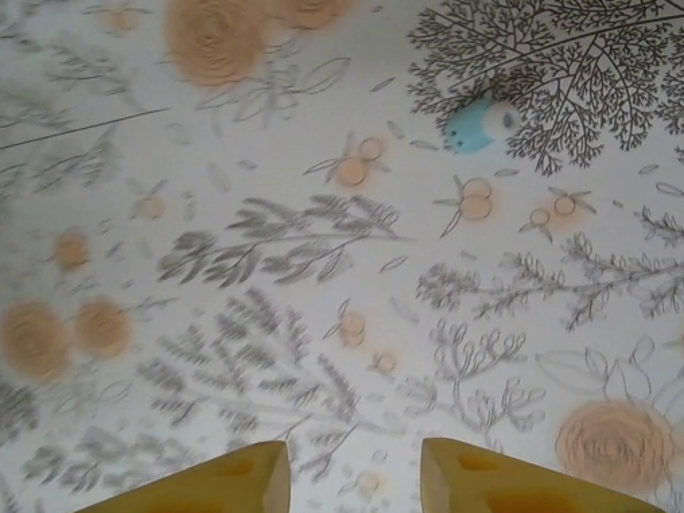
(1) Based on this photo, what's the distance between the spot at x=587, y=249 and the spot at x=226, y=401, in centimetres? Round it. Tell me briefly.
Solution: About 16 centimeters, straight-line.
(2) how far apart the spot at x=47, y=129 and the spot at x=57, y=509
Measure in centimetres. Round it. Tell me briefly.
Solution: Around 19 centimeters, point to point.
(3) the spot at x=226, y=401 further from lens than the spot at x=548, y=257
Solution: yes
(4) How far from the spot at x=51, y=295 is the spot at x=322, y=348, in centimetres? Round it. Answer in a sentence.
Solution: That's roughly 13 centimeters.
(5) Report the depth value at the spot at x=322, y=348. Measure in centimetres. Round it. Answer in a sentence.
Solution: The depth is 22 centimeters.
